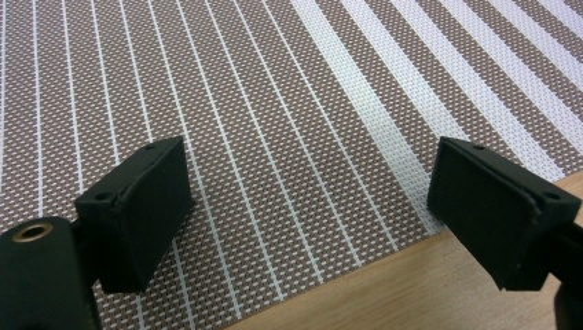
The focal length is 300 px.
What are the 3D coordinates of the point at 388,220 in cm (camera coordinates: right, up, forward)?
(3.2, -1.8, 9.5)

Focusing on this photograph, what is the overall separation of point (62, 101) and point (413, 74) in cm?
14.0

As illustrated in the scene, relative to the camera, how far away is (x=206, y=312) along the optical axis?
0.274ft

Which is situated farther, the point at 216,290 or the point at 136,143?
the point at 136,143

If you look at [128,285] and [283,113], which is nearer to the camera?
[128,285]

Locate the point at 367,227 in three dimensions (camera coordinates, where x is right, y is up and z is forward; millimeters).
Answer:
(25, -20, 94)

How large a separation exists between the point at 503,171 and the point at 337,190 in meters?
0.047

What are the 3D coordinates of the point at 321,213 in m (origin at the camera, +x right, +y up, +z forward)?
(0.010, -0.016, 0.096)

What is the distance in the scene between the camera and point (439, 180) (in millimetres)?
85

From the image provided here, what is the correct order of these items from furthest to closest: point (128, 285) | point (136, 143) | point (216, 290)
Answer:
point (136, 143) → point (216, 290) → point (128, 285)

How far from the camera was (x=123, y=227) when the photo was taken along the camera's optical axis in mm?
60

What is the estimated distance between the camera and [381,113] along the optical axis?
0.114m

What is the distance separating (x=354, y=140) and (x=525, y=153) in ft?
0.204

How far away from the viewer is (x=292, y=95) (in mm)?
117

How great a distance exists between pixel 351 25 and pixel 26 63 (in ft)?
0.458

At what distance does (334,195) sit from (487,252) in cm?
4.4

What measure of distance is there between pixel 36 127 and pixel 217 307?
0.095 metres

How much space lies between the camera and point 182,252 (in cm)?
9.1

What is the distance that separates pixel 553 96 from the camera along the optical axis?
118 millimetres

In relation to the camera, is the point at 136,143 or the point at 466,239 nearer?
the point at 466,239

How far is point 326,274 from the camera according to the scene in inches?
3.47

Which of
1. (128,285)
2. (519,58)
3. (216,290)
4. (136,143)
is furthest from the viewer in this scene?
(519,58)

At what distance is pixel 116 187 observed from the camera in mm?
63
